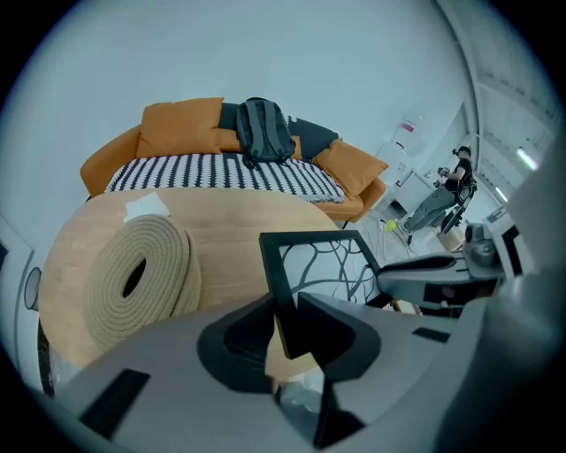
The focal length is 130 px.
Pixel 357,139 sits 108 cm from the camera.
The camera is separated from pixel 196,233 by 28 cm.
The distance of pixel 241,166 from pixel 217,150 is about 21 cm.
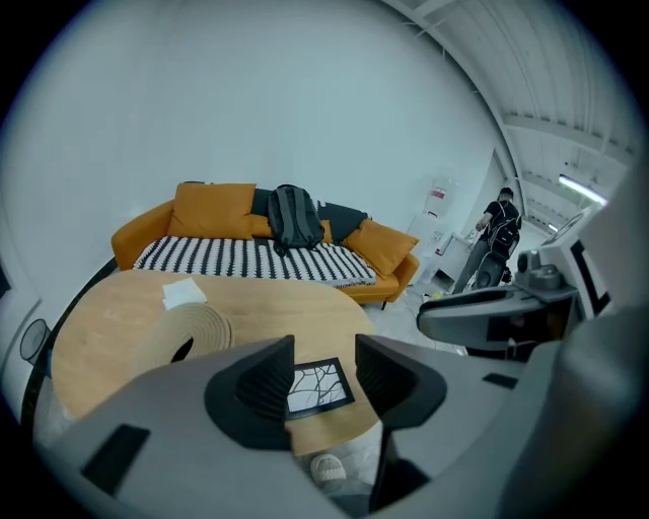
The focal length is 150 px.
Pixel 334,339 sits 39 cm from the camera.
The camera is separated from pixel 289,169 by 99 cm.
The distance of pixel 266,232 from pixel 197,188 is about 53 cm.
